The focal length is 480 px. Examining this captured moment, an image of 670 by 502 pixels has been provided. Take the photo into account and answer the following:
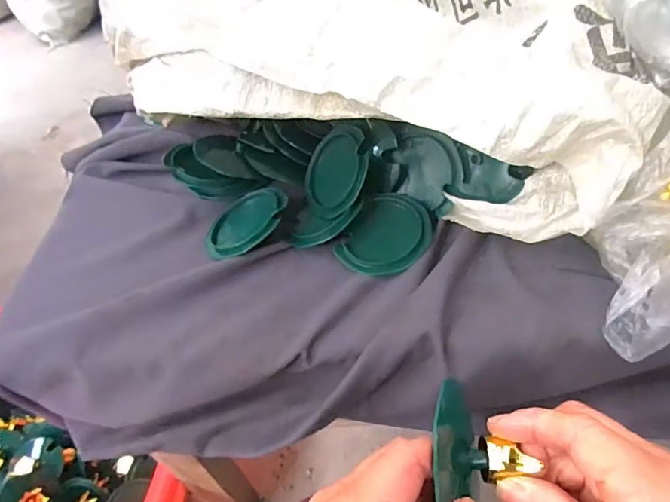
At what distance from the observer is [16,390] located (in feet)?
1.187

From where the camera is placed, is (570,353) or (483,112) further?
(570,353)

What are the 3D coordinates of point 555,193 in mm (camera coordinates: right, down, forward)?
(158, -41, 333)

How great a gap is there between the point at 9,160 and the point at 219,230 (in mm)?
1173

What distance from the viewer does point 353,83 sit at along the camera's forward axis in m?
0.282

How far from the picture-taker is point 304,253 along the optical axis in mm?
385

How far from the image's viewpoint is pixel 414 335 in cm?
31.3

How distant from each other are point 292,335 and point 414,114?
0.546ft

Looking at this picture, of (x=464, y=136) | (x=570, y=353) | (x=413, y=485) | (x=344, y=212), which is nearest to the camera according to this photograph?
(x=413, y=485)

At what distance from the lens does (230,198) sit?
1.428 feet

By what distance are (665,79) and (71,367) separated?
43.6 cm

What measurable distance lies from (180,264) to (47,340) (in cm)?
9.8

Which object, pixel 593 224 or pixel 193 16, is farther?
pixel 193 16

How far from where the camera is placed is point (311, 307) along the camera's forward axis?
0.351 metres

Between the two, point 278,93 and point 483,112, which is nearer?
point 483,112

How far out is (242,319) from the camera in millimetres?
350

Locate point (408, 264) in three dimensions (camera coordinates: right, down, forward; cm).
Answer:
(5.5, 1.1, 35.4)

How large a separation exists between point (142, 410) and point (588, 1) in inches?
15.90

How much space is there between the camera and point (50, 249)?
1.394 ft

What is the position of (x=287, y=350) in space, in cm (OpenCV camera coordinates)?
(-3.1, 6.7, 32.8)

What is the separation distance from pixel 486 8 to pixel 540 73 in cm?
8.1

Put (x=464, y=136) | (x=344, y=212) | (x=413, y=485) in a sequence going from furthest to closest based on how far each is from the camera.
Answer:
(x=344, y=212), (x=464, y=136), (x=413, y=485)

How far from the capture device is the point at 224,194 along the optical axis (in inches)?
17.24
